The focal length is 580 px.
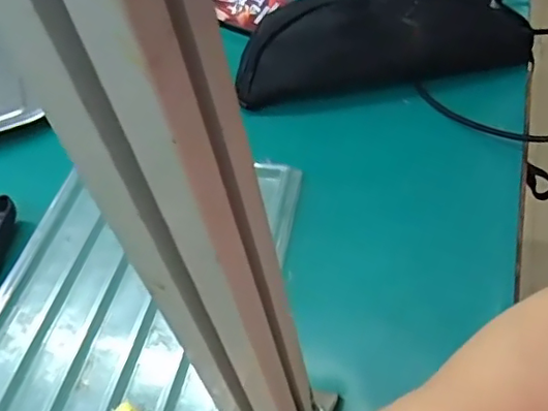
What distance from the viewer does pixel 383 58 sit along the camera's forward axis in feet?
1.688

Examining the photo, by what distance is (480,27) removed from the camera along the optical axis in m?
0.506

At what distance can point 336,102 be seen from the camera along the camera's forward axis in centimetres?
54.8

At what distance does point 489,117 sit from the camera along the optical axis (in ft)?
1.796

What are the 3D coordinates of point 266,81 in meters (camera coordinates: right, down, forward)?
(-0.004, -0.119, 0.541)

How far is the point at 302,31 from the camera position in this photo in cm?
52.2

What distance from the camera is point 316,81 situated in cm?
53.4

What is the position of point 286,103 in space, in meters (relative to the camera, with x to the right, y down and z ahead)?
(0.015, -0.100, 0.551)

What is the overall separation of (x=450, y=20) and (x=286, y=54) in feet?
0.498

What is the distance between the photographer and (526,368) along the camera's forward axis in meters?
0.299

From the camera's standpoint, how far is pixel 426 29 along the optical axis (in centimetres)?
49.8

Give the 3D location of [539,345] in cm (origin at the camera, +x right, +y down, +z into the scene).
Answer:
(14.8, 7.6, 31.3)

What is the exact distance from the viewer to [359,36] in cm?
50.5
